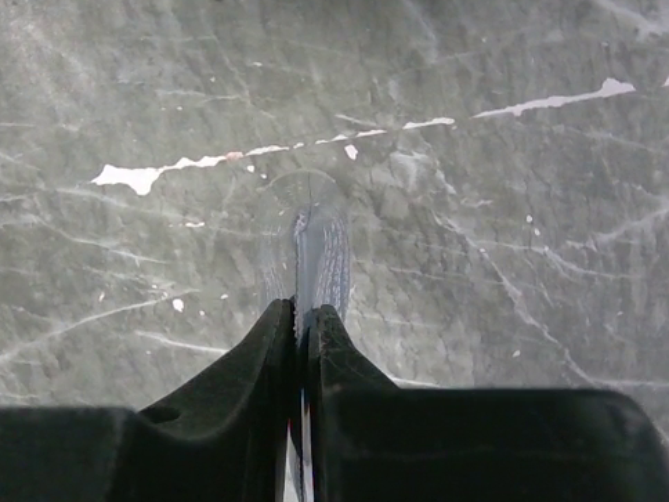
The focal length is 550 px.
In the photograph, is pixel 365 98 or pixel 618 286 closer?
pixel 365 98

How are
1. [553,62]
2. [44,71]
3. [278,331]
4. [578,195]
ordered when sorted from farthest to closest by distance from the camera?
[578,195]
[553,62]
[44,71]
[278,331]

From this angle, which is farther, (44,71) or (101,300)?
(101,300)

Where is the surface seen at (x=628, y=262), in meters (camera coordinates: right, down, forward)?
(0.194, 0.007, 0.360)

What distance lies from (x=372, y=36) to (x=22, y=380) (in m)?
0.302

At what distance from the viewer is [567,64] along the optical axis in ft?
1.055

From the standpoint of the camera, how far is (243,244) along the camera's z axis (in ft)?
1.086

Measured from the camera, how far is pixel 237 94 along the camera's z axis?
30.7 cm

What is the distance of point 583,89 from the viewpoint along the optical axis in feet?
1.072

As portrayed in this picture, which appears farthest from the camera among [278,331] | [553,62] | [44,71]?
[553,62]

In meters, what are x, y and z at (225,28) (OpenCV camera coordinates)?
(-0.060, -0.123, 0.297)

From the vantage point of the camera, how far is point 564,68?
0.322 metres

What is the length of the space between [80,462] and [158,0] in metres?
0.309

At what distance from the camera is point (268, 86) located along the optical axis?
308 millimetres

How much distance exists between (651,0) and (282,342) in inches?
12.91

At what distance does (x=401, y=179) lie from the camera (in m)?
0.330

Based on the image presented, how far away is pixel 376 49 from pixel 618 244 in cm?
20.2

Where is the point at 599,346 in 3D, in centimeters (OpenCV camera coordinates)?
(18.2, 6.6, 37.6)

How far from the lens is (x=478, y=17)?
0.310 metres

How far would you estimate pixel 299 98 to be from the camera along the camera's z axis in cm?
31.1

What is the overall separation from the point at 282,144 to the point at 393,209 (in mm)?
78

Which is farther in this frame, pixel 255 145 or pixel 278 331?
pixel 255 145

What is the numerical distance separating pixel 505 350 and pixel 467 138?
5.71 inches
